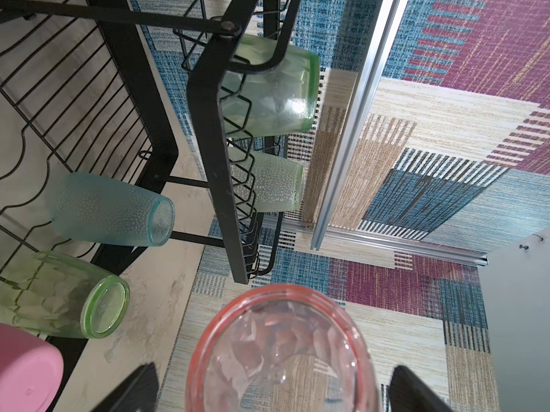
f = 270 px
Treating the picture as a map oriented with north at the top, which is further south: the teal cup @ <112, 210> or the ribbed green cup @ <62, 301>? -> the ribbed green cup
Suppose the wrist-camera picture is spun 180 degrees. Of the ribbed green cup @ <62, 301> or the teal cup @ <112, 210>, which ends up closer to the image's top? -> the ribbed green cup
